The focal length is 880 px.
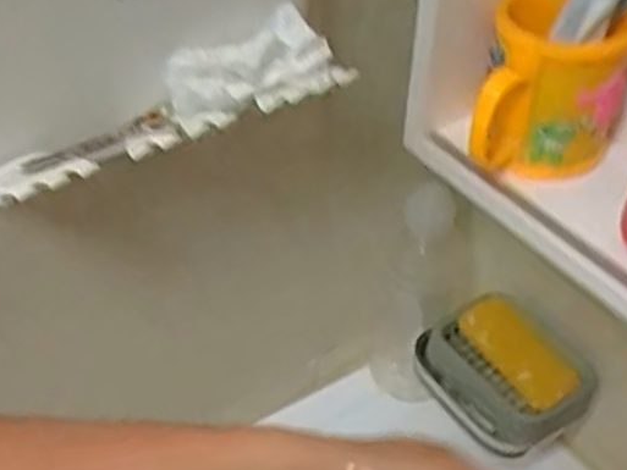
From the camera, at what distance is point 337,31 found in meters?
0.608

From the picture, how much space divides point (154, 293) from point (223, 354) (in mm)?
129

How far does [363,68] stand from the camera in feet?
2.067

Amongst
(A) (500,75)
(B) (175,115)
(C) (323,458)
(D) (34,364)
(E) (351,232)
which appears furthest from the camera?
(E) (351,232)

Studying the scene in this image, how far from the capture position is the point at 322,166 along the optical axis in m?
0.660

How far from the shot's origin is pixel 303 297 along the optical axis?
760 millimetres

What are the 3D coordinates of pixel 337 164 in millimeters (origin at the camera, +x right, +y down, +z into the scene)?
(17, -53, 671)

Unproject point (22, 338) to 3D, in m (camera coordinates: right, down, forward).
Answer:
(-0.198, 0.071, 0.585)

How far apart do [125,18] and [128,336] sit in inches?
10.61

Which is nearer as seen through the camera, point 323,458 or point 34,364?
point 323,458

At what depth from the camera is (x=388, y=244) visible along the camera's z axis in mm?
781

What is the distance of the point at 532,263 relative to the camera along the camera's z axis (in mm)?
772

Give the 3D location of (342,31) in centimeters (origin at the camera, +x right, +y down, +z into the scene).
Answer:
(1.9, -13.6, 60.7)

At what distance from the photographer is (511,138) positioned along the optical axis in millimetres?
570

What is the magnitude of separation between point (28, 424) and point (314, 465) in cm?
13.7

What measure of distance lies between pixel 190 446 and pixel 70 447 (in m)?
0.056

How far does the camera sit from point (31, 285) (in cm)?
55.6

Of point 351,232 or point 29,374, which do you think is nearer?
point 29,374

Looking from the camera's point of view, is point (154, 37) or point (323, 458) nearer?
point (323, 458)

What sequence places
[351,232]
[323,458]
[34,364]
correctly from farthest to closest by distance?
[351,232] > [34,364] > [323,458]

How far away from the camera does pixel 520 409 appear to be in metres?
0.709

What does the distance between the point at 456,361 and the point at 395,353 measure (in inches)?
5.13

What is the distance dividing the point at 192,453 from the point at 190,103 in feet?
0.624
